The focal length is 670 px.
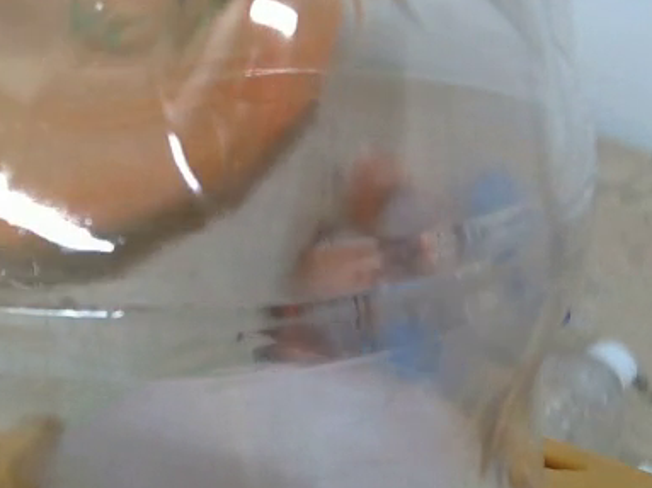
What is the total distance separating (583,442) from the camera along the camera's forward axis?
0.438 m

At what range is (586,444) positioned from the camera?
1.434 feet

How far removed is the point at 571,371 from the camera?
47.4cm

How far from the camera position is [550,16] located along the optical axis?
59.5 centimetres

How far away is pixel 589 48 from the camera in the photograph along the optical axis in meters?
0.622

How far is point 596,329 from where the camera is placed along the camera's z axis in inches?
19.75

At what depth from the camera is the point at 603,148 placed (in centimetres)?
64.7
